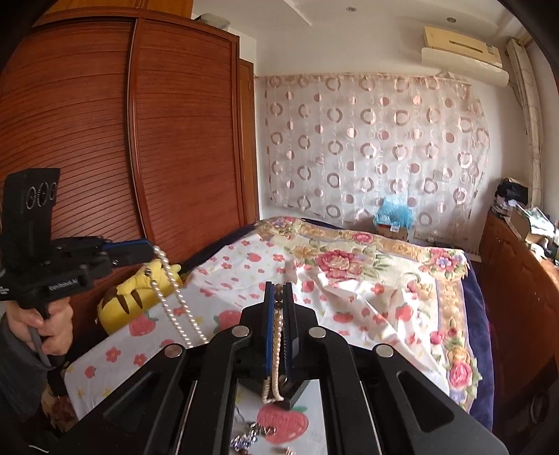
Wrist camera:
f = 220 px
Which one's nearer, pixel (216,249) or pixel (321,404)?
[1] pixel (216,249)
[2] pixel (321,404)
2
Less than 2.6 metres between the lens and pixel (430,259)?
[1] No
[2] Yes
2
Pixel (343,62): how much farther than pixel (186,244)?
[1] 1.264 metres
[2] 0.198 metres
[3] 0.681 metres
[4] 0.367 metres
4
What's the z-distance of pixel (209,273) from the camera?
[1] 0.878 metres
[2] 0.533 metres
1
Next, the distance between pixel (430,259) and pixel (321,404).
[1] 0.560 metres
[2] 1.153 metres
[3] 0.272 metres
2
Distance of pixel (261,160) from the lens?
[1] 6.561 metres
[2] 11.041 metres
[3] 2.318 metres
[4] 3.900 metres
3
